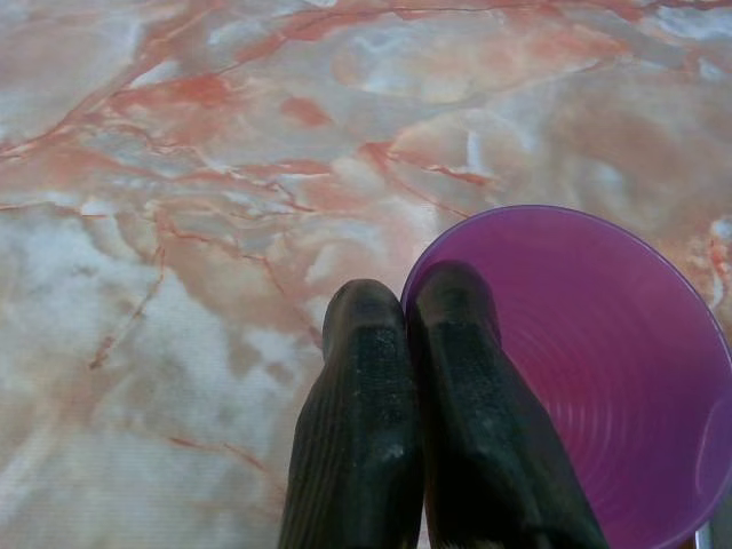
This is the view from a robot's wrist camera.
dist the spot at [166, 531] to the purple cup at [595, 367] (centimetres)? -> roughly 14.3cm
dist the spot at [188, 208] to the spot at [569, 276] (centimetres)? -> roughly 16.8cm
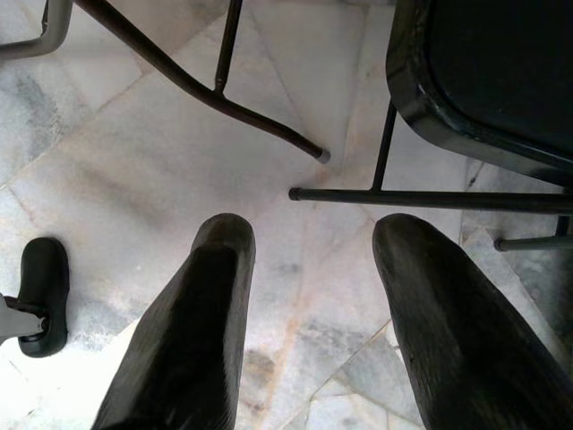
dist the spot at [158, 49] to the spot at [202, 68] (centimetres)? -> roughly 25.2cm
dist the spot at [344, 295] to the tiled floor at [161, 152] (centimetres)? -> roughly 41.8cm
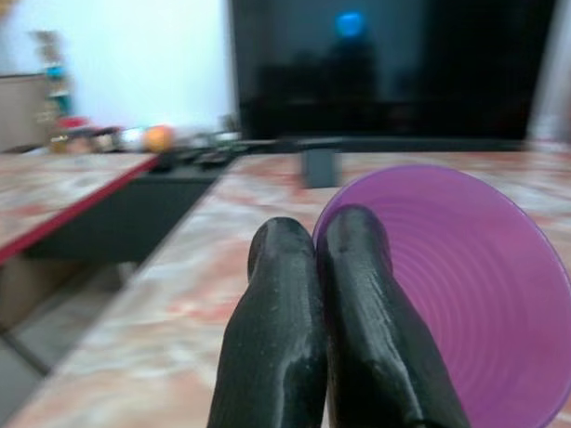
dist the spot at [302, 272] to the purple cup at [469, 301] (centimetres)? -> roughly 8.2cm
dist the spot at [418, 277] to the spot at [199, 406] (centimetres)? -> roughly 20.0cm
